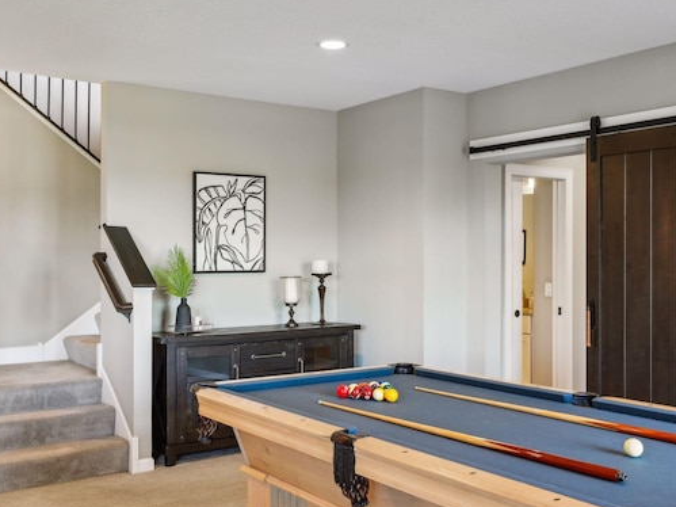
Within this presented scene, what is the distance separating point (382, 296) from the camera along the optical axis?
5.51m

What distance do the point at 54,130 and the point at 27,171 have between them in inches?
15.5

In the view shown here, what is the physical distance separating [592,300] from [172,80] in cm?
303

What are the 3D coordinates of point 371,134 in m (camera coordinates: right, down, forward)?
(0.25, -0.89, 5.64)

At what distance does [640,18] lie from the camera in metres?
3.68

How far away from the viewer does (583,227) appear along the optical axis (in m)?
6.11

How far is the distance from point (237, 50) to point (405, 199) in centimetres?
167

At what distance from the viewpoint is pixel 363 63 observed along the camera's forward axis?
453cm

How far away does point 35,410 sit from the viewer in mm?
4729

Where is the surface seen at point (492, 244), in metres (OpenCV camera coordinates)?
(1.11, -0.06, 5.37)

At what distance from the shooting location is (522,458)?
6.52ft

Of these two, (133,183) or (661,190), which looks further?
(133,183)

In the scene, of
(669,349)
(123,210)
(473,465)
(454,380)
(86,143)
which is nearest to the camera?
(473,465)

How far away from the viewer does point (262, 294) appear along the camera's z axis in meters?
5.65

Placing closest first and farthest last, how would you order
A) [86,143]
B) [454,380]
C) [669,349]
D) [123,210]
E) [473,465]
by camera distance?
[473,465] → [454,380] → [669,349] → [123,210] → [86,143]

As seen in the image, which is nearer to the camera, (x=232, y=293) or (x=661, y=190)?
(x=661, y=190)

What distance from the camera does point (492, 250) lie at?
5371mm

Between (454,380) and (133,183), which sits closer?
(454,380)

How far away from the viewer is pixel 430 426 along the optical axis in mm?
2365

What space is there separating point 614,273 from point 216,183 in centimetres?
278

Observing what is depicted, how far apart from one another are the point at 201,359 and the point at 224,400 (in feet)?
7.00

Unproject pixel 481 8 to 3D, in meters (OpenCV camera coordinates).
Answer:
(0.68, -1.16, 3.55)

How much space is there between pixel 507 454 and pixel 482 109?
11.9ft
